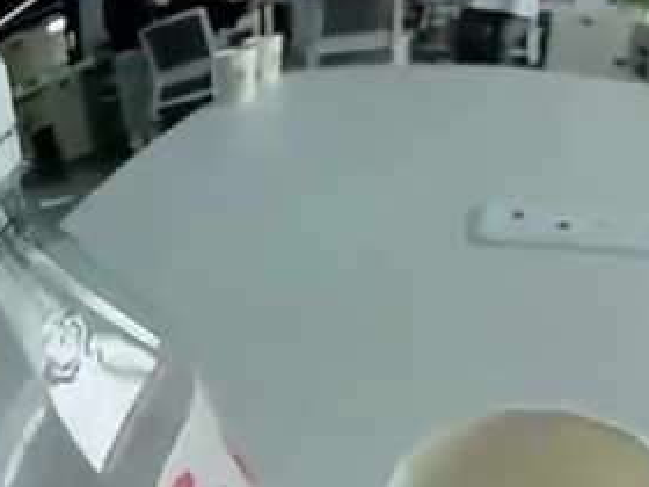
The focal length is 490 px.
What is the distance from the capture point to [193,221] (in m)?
0.415

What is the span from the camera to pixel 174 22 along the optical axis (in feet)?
7.670

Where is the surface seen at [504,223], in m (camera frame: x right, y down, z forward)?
(0.124, -0.015, 0.330)

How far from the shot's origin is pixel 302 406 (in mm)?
222

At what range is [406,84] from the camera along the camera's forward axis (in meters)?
0.711

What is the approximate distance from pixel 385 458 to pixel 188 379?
128mm

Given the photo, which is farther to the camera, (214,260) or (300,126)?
(300,126)

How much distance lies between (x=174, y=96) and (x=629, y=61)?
2.613 meters

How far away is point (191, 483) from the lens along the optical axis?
0.079 m

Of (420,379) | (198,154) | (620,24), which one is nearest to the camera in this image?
(420,379)

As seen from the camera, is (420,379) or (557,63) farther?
(557,63)

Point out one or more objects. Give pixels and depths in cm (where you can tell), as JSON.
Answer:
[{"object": "clear plastic bottle", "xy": [68, 413]}, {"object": "white table", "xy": [443, 179], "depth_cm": 40.4}]

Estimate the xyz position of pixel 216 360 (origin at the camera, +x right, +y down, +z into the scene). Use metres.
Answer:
(-0.062, 0.058, 0.262)

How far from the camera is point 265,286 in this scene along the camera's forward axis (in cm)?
31.1

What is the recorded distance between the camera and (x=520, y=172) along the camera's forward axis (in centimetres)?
40.1

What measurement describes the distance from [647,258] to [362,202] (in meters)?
0.215

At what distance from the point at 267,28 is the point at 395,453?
11.230ft

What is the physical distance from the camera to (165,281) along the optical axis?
343 mm
